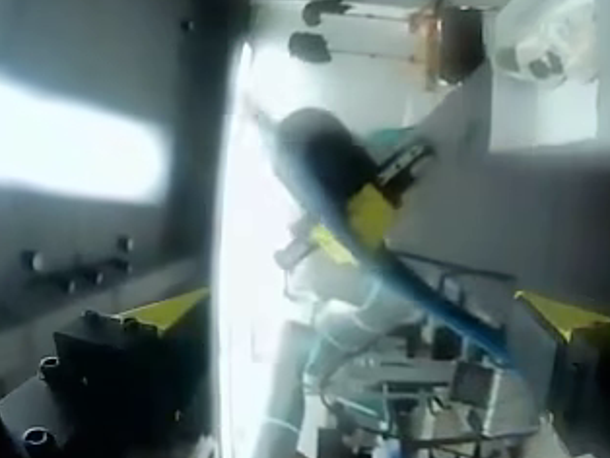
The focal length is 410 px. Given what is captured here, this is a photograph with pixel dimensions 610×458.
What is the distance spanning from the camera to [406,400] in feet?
7.81

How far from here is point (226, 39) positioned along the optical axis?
179.60 inches

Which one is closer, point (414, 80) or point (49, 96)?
point (49, 96)

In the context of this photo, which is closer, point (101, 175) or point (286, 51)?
point (101, 175)

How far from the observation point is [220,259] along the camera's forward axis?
475.5 centimetres

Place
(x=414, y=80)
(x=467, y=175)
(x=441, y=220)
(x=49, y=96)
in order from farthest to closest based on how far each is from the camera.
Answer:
(x=414, y=80) → (x=49, y=96) → (x=441, y=220) → (x=467, y=175)

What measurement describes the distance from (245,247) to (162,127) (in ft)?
5.32

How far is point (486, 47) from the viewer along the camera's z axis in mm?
1350

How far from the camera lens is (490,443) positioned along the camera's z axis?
219.1 centimetres

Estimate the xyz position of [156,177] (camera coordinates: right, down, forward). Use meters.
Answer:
(-1.638, -0.500, 4.278)

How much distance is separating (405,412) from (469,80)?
2.03 metres

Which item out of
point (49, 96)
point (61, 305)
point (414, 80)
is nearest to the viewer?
point (49, 96)

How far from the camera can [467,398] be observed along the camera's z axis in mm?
1951

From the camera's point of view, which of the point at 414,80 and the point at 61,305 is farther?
the point at 414,80

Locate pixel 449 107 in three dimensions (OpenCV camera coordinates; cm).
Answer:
(54.3, -45.1, 142.8)

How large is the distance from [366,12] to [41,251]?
13.914 ft

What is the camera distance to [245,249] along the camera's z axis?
4.68 m

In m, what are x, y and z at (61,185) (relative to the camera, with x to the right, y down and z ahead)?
(-1.881, -0.233, 2.745)

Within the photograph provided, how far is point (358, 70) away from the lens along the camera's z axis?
444.0 cm

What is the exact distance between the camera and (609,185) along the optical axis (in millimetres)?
468

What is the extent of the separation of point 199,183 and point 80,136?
195.4cm

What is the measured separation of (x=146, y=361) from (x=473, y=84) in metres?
1.29

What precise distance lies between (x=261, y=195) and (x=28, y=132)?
8.976 ft
